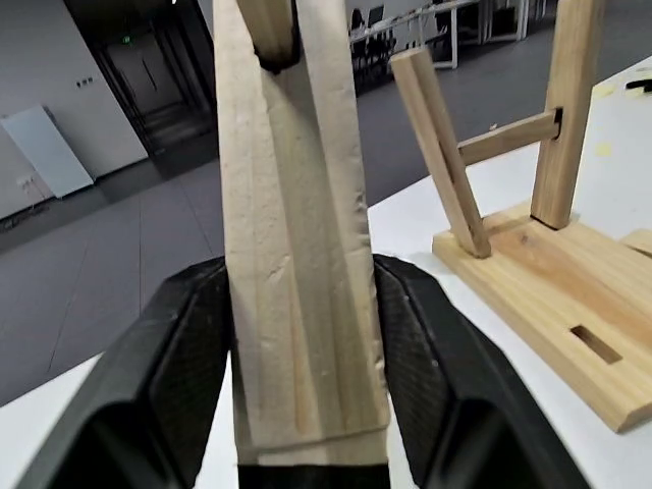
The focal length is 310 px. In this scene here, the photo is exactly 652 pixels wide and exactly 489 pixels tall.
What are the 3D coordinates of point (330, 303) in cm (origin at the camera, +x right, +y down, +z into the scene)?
(0.3, 1.3, 8.1)

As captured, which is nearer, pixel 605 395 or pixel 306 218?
pixel 306 218

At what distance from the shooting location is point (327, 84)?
0.287 feet

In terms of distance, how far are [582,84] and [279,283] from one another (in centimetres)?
36.9

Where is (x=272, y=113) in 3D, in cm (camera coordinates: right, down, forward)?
(-1.3, -4.0, 8.7)

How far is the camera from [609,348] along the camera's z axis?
248 mm

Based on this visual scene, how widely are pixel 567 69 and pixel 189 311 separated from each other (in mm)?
397

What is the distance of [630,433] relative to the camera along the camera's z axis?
0.701 ft

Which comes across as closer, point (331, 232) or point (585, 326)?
point (331, 232)

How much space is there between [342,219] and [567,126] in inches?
13.94

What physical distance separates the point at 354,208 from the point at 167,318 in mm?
52

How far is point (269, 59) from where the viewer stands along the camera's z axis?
8.4cm

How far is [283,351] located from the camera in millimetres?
80

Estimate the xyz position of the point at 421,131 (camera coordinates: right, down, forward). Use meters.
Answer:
(0.102, -0.124, 0.311)

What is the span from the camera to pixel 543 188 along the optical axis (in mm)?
367

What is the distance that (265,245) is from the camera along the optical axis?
0.084 metres

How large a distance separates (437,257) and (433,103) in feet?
0.688

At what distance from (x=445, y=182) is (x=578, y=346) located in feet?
0.613

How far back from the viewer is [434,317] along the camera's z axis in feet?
0.199

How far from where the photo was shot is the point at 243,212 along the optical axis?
85mm
